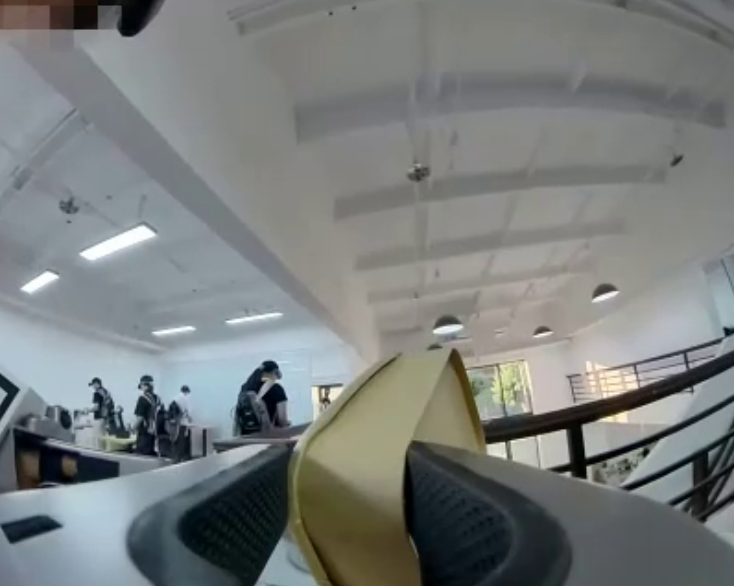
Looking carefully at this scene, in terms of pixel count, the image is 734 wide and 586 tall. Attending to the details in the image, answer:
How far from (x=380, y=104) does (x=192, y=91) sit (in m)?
1.846

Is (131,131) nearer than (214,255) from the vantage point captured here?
Yes

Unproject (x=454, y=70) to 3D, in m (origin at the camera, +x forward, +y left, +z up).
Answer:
(2.111, -0.813, 2.011)

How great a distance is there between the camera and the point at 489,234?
4.972 meters

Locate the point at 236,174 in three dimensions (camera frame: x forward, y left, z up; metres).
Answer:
(1.471, 0.753, 0.707)

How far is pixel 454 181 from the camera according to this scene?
3.673 metres

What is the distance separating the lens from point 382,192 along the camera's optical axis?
12.323 ft

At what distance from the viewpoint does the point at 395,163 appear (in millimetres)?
3249

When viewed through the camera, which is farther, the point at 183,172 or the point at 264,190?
the point at 264,190

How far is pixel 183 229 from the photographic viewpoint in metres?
3.622

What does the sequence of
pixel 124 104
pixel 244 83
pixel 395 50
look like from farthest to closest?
pixel 395 50, pixel 244 83, pixel 124 104

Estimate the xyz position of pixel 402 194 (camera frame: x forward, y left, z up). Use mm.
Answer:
(3770, -507, 1375)

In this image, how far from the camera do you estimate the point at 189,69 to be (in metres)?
1.016

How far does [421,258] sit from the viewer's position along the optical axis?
5134mm

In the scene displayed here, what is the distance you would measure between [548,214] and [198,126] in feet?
17.301

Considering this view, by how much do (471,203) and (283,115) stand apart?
298.1cm

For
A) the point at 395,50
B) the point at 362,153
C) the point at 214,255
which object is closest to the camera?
the point at 395,50

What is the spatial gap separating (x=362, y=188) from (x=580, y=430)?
11.421ft

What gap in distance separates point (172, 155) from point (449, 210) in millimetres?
3924

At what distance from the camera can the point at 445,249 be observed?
5.078 metres

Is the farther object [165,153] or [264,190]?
[264,190]

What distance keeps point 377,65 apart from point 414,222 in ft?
8.545

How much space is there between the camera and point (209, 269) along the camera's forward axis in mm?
4843
